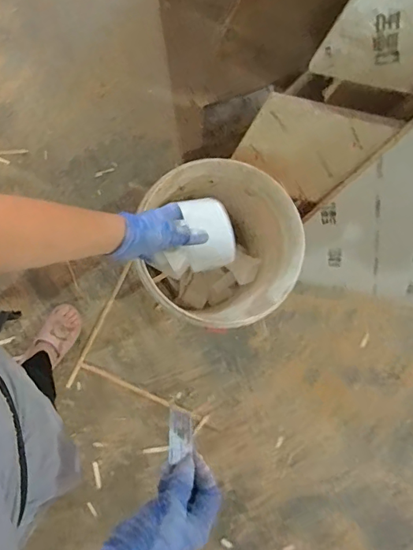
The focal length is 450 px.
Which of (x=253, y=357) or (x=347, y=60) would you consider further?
(x=253, y=357)

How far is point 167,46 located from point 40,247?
1282 mm

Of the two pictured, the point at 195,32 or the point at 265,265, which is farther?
the point at 195,32

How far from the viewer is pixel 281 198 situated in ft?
2.975

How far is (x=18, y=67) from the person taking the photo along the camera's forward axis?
127.4 centimetres

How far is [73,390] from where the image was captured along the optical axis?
4.193 feet

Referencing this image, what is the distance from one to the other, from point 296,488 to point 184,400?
0.349 metres

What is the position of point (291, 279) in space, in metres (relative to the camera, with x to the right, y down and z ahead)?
(0.136, -0.006, 0.869)

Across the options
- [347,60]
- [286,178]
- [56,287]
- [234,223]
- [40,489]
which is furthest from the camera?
[56,287]

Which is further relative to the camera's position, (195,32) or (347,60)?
(195,32)

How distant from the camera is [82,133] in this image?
4.318ft

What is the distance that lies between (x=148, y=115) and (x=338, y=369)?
92.8 centimetres

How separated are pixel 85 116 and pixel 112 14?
39.2cm

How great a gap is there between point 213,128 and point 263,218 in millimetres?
468

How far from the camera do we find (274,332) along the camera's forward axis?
54.18 inches

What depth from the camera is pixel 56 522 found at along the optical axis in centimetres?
123.8

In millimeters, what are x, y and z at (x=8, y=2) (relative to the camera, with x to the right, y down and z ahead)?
(-651, -907, 1269)

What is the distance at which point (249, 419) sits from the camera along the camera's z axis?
135.3 centimetres

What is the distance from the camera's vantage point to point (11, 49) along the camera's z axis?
1.278 m

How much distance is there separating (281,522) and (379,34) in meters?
1.160

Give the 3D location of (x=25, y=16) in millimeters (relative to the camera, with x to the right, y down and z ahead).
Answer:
(-596, -860, 1286)

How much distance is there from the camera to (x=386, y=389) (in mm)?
1421

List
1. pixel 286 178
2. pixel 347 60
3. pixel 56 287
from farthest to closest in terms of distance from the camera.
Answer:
1. pixel 56 287
2. pixel 286 178
3. pixel 347 60
